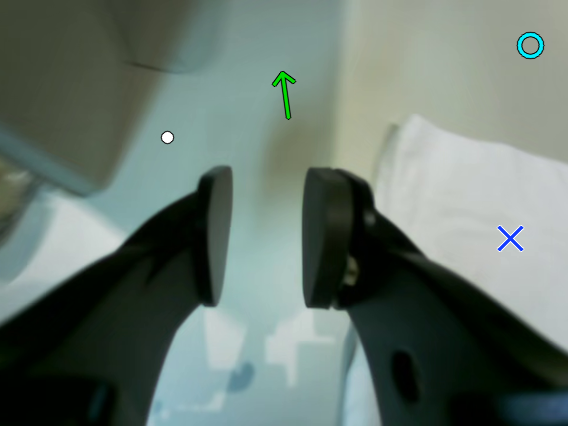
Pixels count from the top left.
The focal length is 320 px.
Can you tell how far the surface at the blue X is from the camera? 0.251 m
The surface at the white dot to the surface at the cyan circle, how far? 0.322 m
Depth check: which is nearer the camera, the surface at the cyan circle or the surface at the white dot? The surface at the white dot
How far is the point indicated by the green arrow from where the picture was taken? 0.253 m
